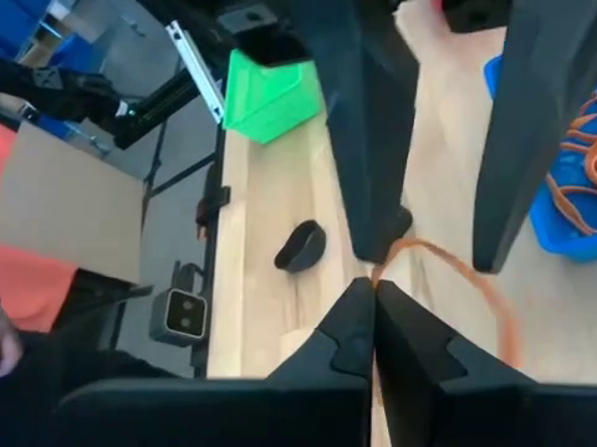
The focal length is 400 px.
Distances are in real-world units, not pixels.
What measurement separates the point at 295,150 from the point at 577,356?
339 mm

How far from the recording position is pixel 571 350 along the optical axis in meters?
0.21

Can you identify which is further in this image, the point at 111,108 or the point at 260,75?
the point at 111,108

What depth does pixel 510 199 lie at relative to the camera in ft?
0.26

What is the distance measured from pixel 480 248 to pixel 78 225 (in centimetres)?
243.2

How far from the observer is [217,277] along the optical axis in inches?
17.81

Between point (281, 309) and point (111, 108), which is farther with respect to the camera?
point (111, 108)

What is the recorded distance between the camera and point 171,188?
2582 mm

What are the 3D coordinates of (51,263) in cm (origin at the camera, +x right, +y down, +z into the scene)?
(-113.6, 18.8, 197.0)

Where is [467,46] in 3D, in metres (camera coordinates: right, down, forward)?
(0.160, -0.169, 0.369)

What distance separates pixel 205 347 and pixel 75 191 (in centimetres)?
224.7

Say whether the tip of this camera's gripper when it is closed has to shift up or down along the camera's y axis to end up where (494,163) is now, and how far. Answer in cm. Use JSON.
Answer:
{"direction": "up", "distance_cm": 3.2}

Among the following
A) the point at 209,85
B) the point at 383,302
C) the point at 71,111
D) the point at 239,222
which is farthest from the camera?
the point at 71,111

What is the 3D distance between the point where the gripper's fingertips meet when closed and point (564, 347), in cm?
18.1

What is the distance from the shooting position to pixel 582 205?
241 mm

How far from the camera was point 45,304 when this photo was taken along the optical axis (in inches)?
77.40

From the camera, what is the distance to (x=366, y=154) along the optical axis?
0.319ft

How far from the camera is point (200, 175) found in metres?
2.42

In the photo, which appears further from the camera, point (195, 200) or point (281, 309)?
point (195, 200)

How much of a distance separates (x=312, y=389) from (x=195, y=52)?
2.134 feet

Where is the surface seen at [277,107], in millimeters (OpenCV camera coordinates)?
(-22, -130, 456)

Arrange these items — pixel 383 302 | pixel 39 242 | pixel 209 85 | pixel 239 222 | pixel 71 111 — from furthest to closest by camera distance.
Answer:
pixel 39 242 → pixel 71 111 → pixel 209 85 → pixel 239 222 → pixel 383 302

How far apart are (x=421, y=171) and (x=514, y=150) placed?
271mm

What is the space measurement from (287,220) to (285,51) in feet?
0.88

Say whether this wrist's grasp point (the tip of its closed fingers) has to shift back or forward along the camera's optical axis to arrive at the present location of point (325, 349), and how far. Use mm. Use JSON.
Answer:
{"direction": "back", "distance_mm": 41}

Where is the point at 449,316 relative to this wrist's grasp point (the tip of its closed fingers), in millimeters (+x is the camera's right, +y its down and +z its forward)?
(84, 45, 163)

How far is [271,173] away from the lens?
47.3 cm
